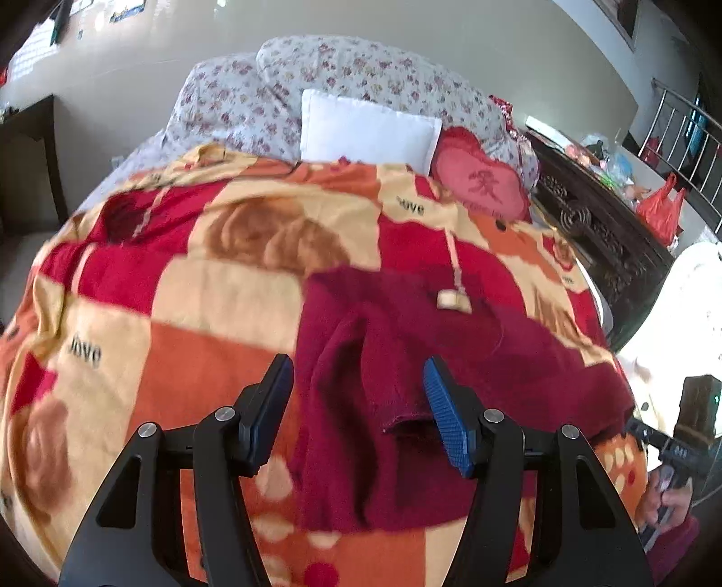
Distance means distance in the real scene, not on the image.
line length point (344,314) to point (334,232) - 17.2 cm.
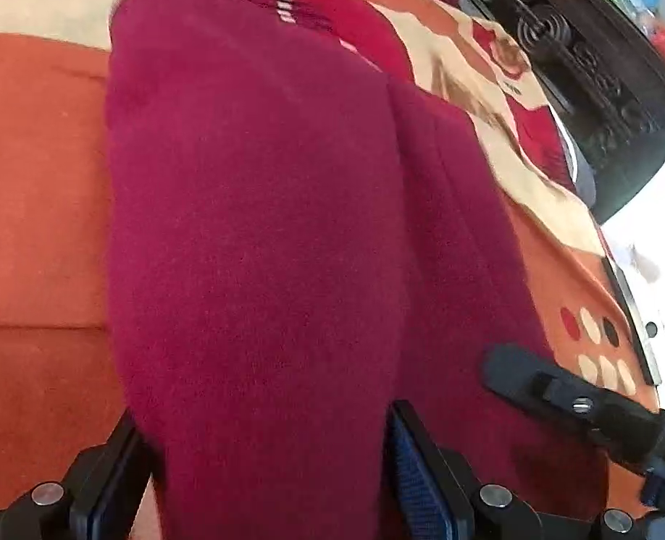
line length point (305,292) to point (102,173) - 13.0 cm.
